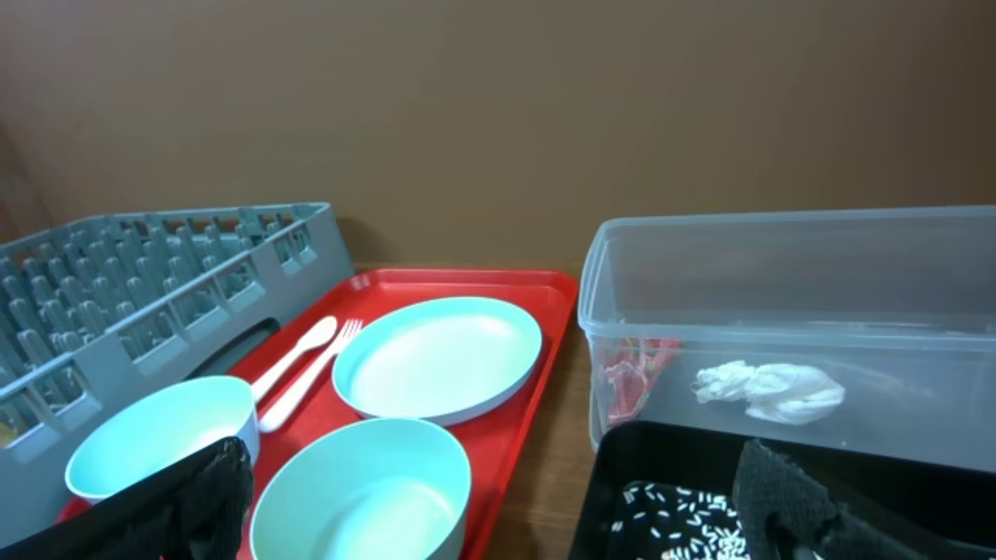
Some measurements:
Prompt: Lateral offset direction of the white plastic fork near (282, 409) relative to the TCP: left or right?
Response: left

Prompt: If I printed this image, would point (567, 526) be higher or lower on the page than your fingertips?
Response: lower

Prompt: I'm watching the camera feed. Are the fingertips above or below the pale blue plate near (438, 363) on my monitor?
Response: below

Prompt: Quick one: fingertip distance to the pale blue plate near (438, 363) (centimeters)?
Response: around 36.5 cm

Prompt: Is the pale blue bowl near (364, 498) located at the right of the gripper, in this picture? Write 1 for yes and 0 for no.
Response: 0

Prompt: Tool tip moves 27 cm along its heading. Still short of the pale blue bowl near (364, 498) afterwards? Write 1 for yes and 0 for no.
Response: 0

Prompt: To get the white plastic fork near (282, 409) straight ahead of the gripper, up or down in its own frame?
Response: down

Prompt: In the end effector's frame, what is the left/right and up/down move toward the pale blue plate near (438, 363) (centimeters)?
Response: left by 5.2 cm, down by 18.6 cm

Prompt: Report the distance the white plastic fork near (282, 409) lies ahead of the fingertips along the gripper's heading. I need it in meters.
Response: around 0.264 m

